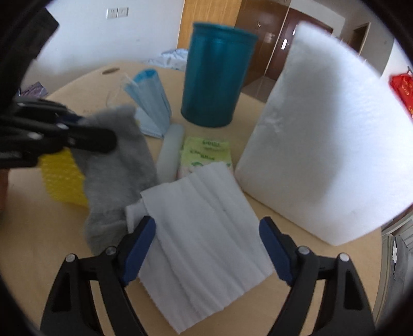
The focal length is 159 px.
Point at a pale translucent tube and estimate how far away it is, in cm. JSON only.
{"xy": [170, 153], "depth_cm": 15.1}
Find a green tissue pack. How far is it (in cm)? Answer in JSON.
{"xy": [205, 153], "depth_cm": 16.0}
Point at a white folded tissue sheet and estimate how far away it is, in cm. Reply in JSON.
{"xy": [204, 232], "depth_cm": 10.9}
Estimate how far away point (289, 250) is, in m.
0.069
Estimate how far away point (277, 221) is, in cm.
13.1
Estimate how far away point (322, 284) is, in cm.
9.4
